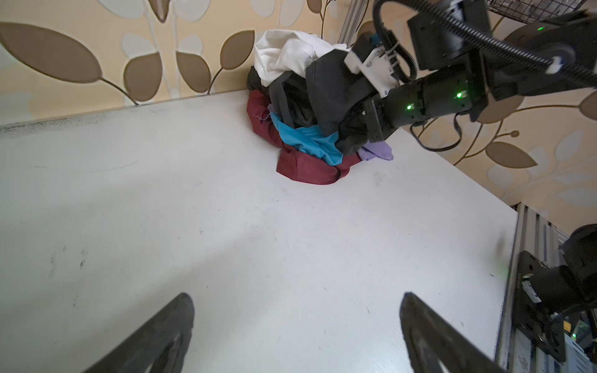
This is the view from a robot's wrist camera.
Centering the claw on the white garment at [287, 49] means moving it 1 in to the left and 5 in up.
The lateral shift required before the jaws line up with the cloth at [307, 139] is 1 in to the right.
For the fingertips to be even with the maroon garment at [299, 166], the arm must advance 13 in.
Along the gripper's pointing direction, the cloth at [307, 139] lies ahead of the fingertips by 14 in.
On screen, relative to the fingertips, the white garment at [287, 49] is higher.
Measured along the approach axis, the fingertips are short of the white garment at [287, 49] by 15 in.
